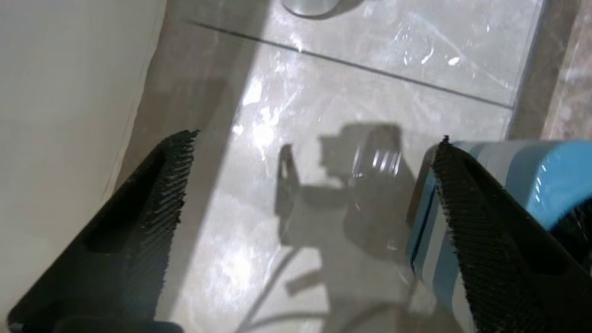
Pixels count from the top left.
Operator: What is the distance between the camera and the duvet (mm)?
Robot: Can't see any duvet
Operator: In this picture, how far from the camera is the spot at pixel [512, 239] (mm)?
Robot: 85 mm
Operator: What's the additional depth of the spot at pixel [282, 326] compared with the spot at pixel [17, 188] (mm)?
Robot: 99 mm
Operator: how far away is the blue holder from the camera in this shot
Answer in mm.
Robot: 145 mm
